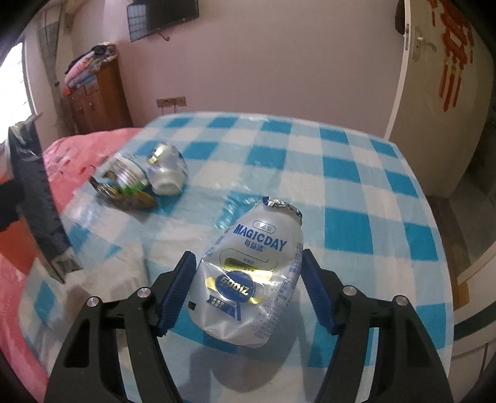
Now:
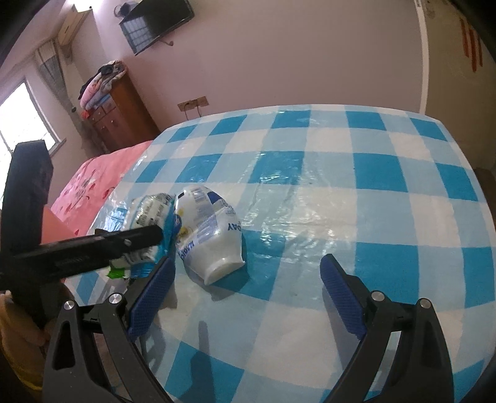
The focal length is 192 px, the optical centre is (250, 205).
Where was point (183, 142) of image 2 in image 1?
[181, 129]
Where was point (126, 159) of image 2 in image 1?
[105, 141]
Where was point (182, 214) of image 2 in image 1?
moved
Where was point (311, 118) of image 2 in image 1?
[292, 128]
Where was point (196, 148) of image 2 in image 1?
[194, 135]
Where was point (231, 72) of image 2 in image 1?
[215, 78]
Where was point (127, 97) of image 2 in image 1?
[111, 82]
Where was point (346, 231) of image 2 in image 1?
[317, 199]
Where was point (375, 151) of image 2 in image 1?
[339, 156]
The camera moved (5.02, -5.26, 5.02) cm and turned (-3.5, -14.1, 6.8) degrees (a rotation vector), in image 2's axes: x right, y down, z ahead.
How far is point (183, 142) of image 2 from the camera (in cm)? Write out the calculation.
Same point in image 1: (181, 129)
Lens distortion: too large to triangulate
Depth: about 33.0 cm
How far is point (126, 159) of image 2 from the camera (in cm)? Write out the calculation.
Same point in image 1: (105, 141)
Lens distortion: too large to triangulate
Depth: about 67.8 cm
